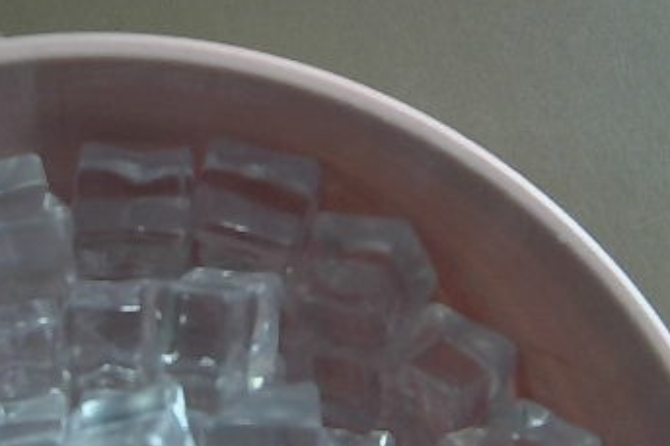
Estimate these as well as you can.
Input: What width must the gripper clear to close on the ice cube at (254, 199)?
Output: 2.3cm
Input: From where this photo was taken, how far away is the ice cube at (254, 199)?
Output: 17.7cm
